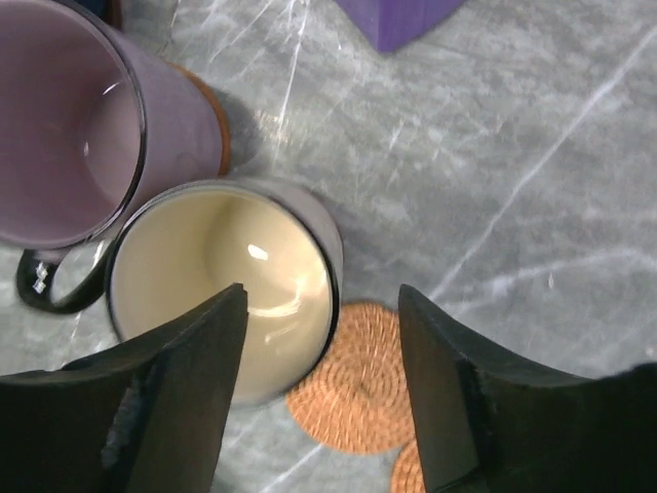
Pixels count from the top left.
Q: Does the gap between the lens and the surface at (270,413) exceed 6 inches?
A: Yes
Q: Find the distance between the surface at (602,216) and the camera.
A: Approx. 22.9 centimetres
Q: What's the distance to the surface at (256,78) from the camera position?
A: Approx. 22.4 centimetres
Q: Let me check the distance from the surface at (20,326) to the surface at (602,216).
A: Approx. 36.3 centimetres
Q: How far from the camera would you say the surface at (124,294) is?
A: Approx. 15.3 centimetres
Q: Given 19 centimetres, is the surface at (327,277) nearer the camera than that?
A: Yes
